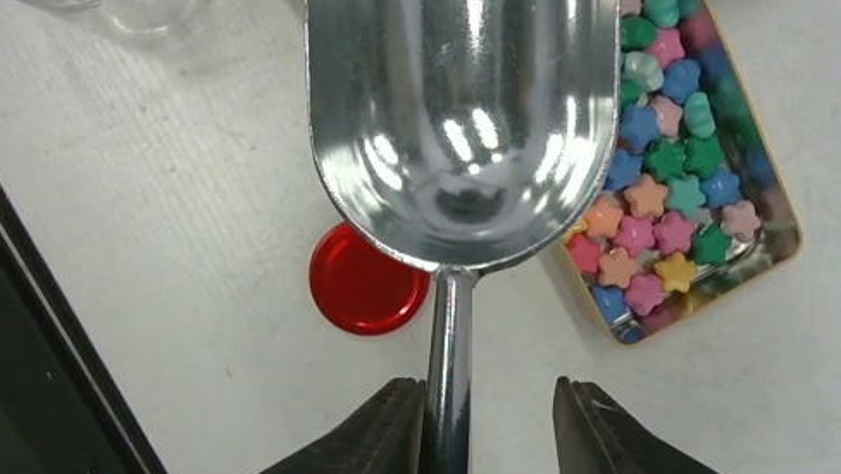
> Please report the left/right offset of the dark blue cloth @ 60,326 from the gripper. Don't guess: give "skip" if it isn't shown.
skip
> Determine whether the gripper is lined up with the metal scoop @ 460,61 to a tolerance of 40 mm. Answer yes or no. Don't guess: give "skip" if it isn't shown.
No.
